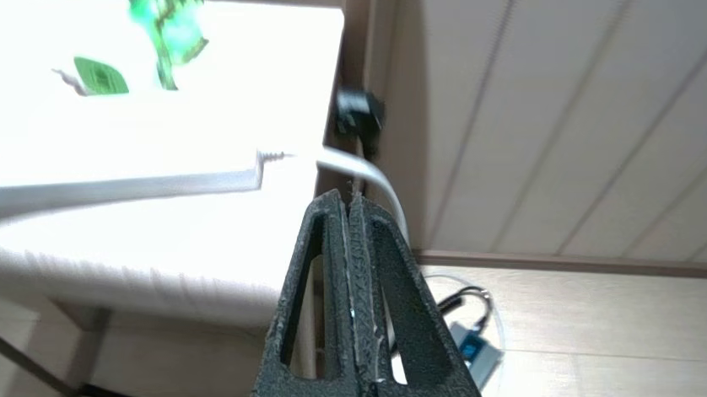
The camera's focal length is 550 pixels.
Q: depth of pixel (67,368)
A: about 89 centimetres
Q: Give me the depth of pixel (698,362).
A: about 97 centimetres
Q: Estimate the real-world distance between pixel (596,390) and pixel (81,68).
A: about 92 centimetres
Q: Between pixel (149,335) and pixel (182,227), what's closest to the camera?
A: pixel (182,227)
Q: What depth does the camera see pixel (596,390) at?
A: about 93 centimetres
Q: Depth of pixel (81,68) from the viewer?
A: about 35 centimetres
